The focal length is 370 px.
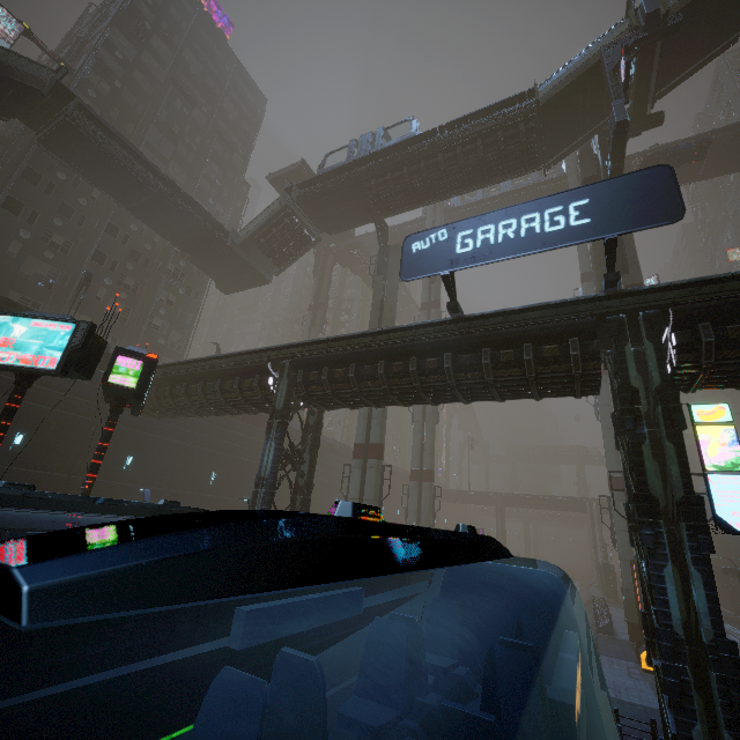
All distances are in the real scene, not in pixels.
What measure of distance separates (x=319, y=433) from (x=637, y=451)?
42.5 feet

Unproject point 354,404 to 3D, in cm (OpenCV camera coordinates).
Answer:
(-71, 156, 1694)

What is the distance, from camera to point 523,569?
20.2 feet

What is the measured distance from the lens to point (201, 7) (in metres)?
46.1

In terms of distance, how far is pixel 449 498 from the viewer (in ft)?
213

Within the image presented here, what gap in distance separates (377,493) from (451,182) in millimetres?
21913

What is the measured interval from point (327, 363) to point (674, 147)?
34703mm

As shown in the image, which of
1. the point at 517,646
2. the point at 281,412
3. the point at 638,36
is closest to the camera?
the point at 517,646

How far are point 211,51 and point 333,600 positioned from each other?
63.7 metres

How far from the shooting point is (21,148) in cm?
2884

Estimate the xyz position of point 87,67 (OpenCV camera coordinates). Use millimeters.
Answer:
(-24617, -26329, 32219)

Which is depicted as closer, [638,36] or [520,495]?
[638,36]

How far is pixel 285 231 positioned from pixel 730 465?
30.9 metres

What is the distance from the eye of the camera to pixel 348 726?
321cm

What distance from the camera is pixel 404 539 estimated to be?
2.31 metres

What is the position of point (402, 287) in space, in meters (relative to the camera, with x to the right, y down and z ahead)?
(5.50, -13.79, 61.72)

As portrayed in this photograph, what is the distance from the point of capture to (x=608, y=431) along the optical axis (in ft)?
91.9

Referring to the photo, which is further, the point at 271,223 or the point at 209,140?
the point at 209,140

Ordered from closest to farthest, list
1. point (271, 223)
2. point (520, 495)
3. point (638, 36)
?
point (638, 36), point (271, 223), point (520, 495)

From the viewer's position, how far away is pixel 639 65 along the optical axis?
845 inches

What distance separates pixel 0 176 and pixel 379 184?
2908 cm

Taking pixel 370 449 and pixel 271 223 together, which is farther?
pixel 271 223

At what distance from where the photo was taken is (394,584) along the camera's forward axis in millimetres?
15688
